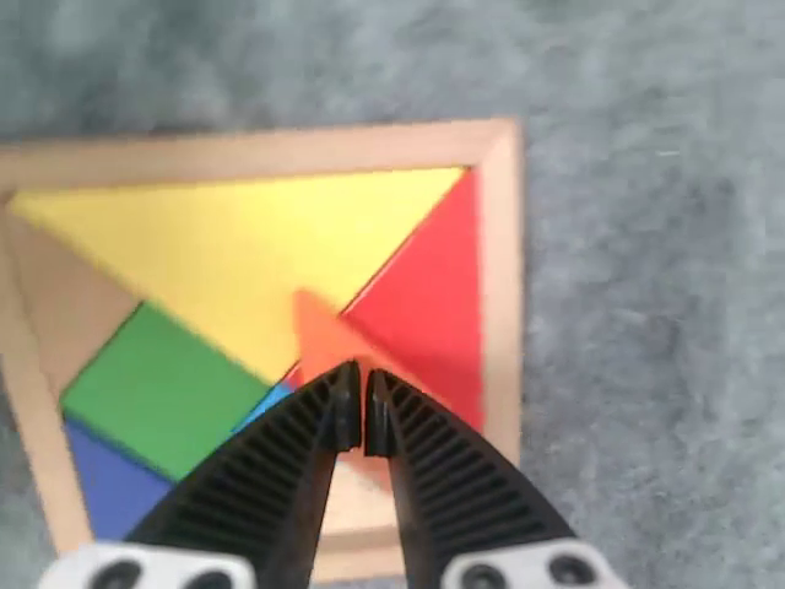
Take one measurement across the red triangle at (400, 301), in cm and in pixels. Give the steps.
Physical size ≈ 3.1 cm
Opposite edges: (352, 303), (478, 300)
Apparent size = √((478 - 352)² + (303 - 300)²) = 126 px
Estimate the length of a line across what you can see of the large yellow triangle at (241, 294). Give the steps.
Physical size ≈ 4.3 cm
Opposite edges: (235, 182), (245, 366)
Apparent size = √((245 - 235)² + (366 - 182)²) = 184 px
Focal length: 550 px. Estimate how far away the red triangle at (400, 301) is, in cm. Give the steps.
Distance from the camera = focal length · physical size / apparent size = 550 · 3.1 / 126 = 13.5 cm
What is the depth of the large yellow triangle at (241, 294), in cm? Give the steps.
Distance from the camera = focal length · physical size / apparent size = 550 · 4.3 / 184 = 12.9 cm
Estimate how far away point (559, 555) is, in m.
0.076
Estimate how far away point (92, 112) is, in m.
0.122
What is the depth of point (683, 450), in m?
0.164
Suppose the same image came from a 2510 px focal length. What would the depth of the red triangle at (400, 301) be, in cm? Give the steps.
Distance from the camera = focal length · physical size / apparent size = 2510 · 3.1 / 126 = 61.8 cm
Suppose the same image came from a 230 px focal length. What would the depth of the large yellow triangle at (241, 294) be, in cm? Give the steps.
Distance from the camera = focal length · physical size / apparent size = 230 · 4.3 / 184 = 5.4 cm
